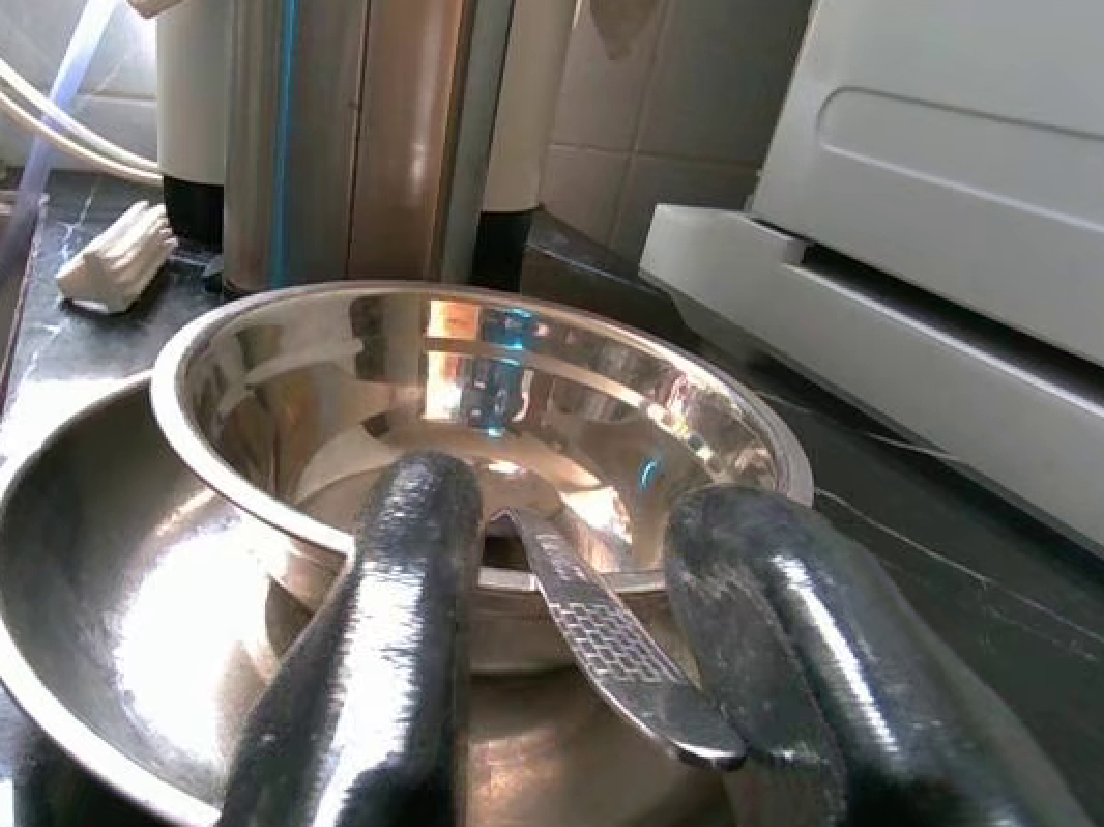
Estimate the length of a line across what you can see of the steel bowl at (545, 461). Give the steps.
Real span ≈ 13.3 cm
Edge pixels: (162, 428), (810, 484)
Span in pixels = √((810 − 162)² + (484 − 428)²) = 650 px
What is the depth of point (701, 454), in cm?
20.9
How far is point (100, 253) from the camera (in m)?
0.32
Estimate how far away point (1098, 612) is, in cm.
26.7
